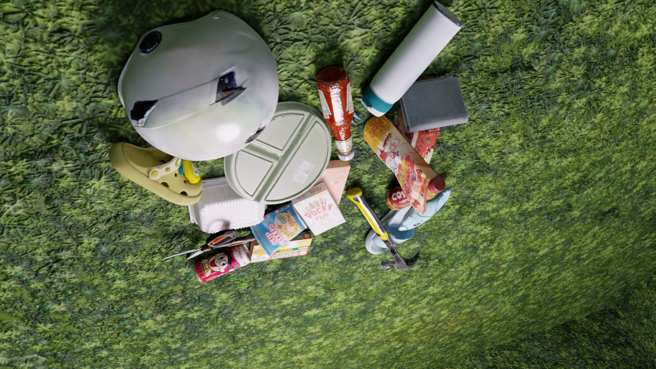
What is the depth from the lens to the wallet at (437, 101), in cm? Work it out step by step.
Edges: (401, 108), (462, 97)
Actual span across the view ≈ 12.4 cm
Apparent span = √((462 - 401)² + (108 - 97)²) = 62 px
Focal length ≈ 470 px
Distance = focal length · actual span / apparent span = 470 · 12.4 / 62 = 94.0 cm
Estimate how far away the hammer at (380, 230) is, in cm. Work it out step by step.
Edges: (345, 192), (414, 265)
Actual span across the view ≈ 26.1 cm
Apparent span = √((414 - 345)² + (265 - 192)²) = 100 px
Distance = focal length · actual span / apparent span = 470 · 26.1 / 100 = 122.7 cm
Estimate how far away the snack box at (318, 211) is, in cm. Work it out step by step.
Edges: (311, 187), (333, 227)
Actual span across the view ≈ 10.7 cm
Apparent span = √((333 - 311)² + (227 - 187)²) = 46 px
Distance = focal length · actual span / apparent span = 470 · 10.7 / 46 = 109.3 cm
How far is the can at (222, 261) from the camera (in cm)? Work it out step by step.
Edges: (196, 274), (248, 252)
Actual span across the view ≈ 14.2 cm
Apparent span = √((248 - 196)² + (274 - 252)²) = 56 px
Distance = focal length · actual span / apparent span = 470 · 14.2 / 56 = 119.2 cm
